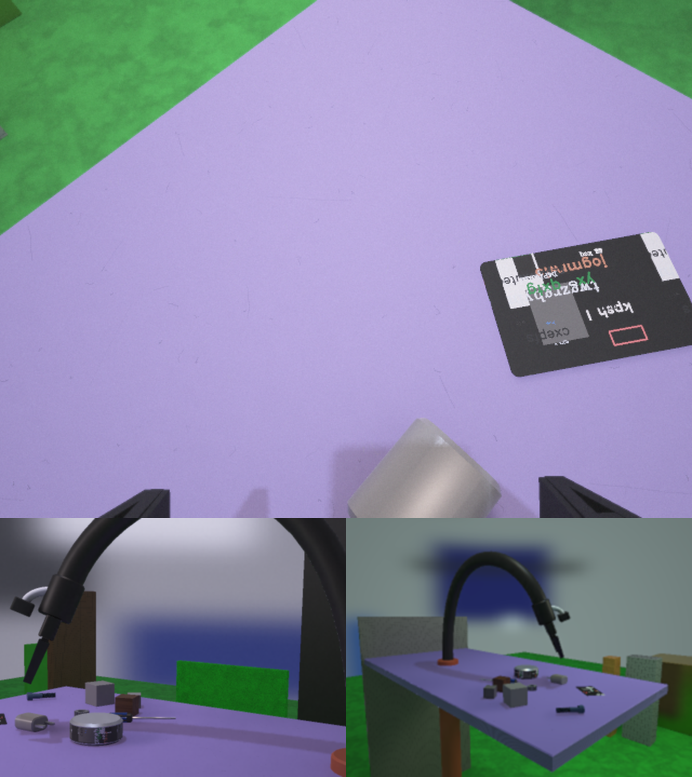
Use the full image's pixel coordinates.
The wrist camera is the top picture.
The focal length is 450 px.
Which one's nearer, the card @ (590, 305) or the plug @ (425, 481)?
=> the plug
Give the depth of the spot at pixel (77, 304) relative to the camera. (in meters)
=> 0.219 m
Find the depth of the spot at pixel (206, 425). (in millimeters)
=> 191 mm
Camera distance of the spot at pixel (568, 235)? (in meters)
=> 0.211 m
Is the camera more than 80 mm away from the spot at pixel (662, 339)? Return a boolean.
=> true
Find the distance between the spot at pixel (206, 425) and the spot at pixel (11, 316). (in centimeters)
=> 11.4 cm
